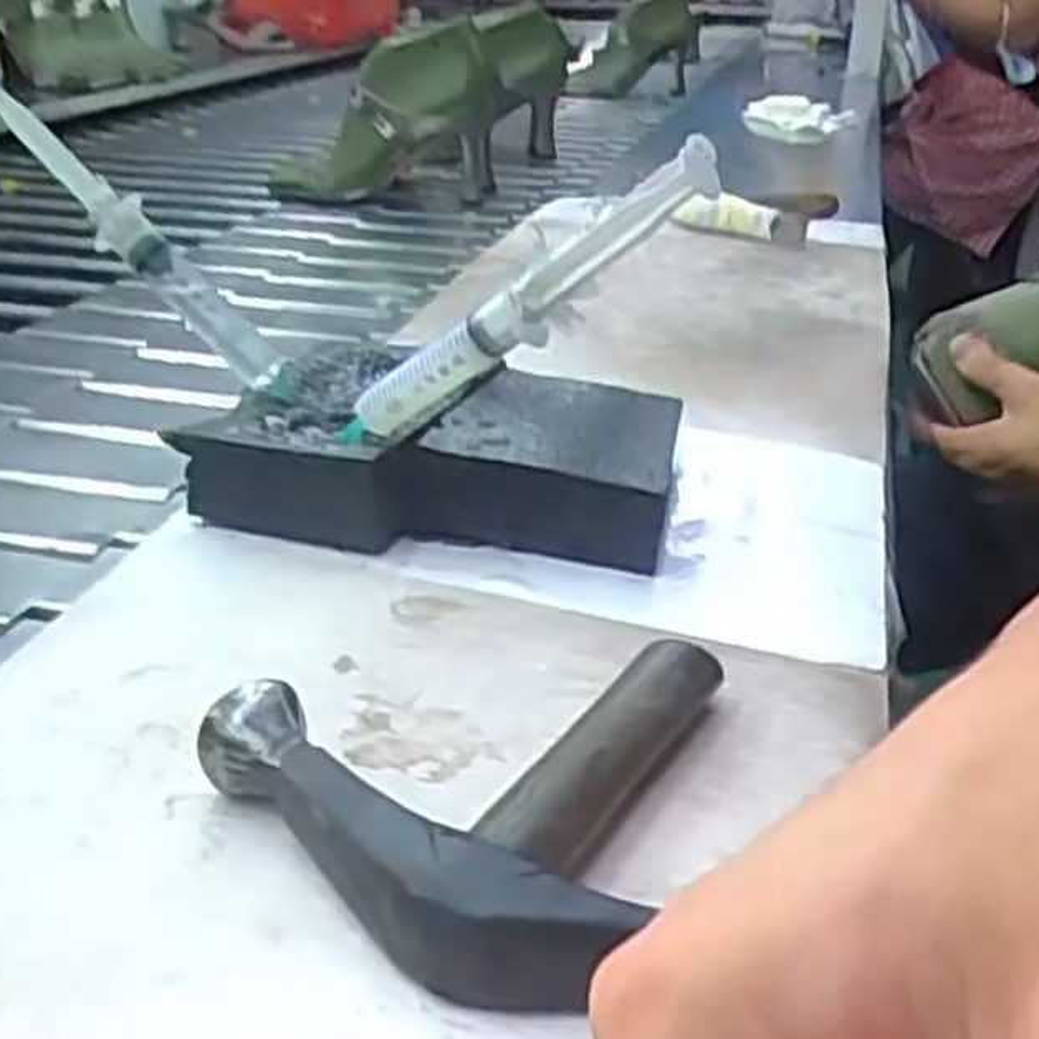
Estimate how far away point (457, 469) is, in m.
0.46
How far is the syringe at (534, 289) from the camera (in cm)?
39.6
